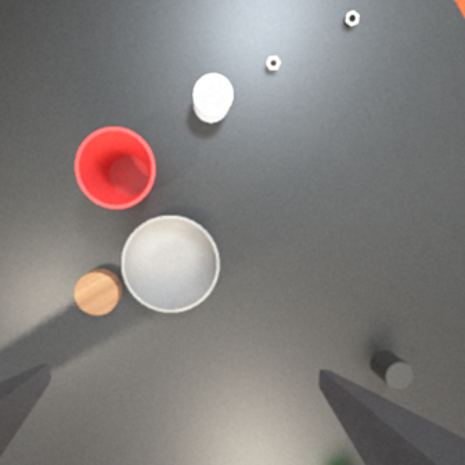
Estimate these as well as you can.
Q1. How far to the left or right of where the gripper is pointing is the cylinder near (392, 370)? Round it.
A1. right 9 in

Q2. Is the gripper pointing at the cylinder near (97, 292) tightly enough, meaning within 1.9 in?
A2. no

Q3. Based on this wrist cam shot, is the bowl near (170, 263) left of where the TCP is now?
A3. yes

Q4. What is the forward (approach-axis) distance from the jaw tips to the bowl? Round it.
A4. 12 in

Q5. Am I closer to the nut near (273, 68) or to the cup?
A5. the cup

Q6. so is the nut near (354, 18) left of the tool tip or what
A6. no

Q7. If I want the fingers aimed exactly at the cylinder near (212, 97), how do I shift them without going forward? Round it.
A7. right 1 in, then up 7 in

